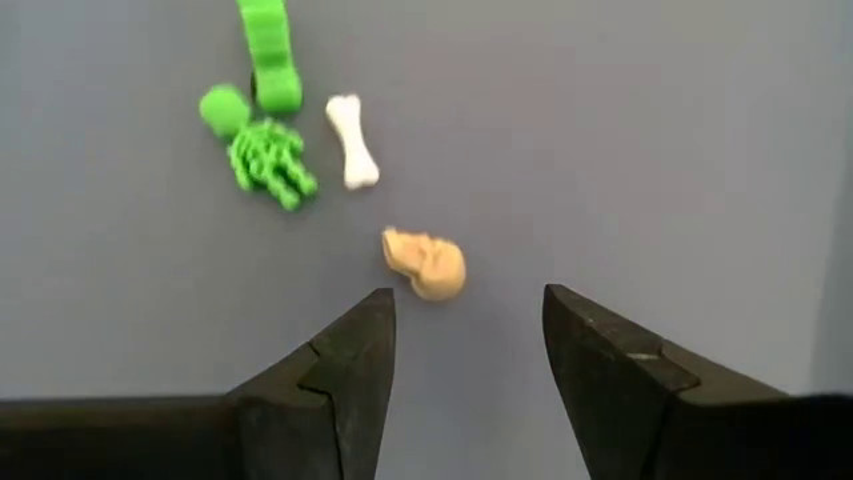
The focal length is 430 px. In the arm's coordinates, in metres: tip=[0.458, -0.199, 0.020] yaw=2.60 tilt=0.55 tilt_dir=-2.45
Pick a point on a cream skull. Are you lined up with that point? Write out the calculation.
Cream skull: at (425, 264)
Going straight down, the gripper lands at: (449, 313)
Offset right in the image: about -0.009 m
Offset up in the image: about 0.013 m
Image right, in the arm's axes = (cos(yaw), sin(yaw)) = (cos(2.60), sin(2.60)) = (-0.857, 0.516)
Image up, in the arm's axes = (-sin(yaw), cos(yaw)) = (-0.516, -0.857)
Move = offset right * image right + offset up * image up = -0.009 * (-0.857, 0.516) + 0.013 * (-0.516, -0.857) = (0.001, -0.016) m
Target = tip + move = (0.458, -0.199) + (0.001, -0.016) = (0.459, -0.215) m
Length of the move = sqrt(0.001^2 + (-0.016)^2) = 0.016 m
Lined up (within 0.02 m)? 0.016 < 0.02, so yes
